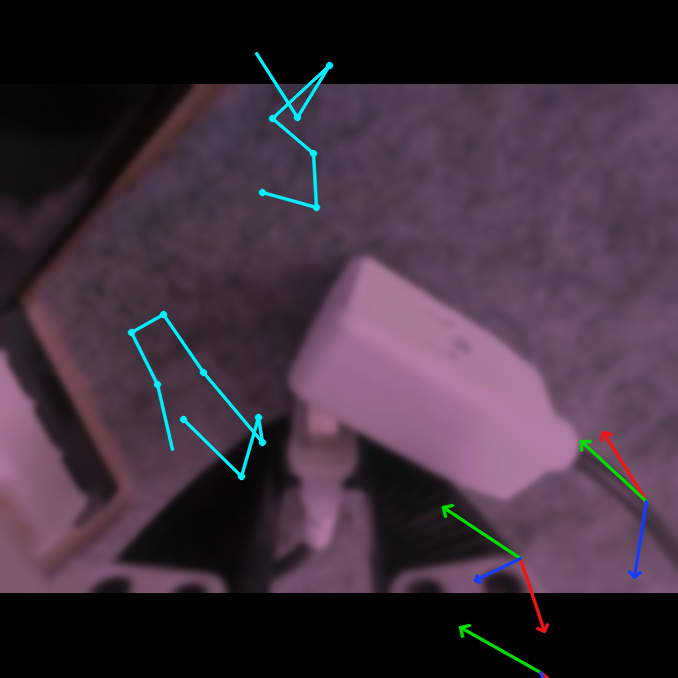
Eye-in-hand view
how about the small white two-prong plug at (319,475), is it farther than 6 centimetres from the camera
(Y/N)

Y

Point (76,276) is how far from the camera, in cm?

about 10.3 centimetres

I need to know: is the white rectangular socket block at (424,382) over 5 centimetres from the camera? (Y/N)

Y

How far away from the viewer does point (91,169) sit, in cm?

about 9.1 centimetres

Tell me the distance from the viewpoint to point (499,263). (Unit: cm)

about 9.6 centimetres

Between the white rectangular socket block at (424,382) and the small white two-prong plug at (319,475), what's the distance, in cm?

about 3.9 centimetres

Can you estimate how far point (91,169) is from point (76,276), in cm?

about 2.4 centimetres

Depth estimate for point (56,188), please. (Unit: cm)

about 9.2 centimetres

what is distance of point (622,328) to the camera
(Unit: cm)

about 10.1 centimetres

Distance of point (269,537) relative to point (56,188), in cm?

about 8.0 centimetres

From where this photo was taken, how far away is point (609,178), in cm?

about 8.8 centimetres

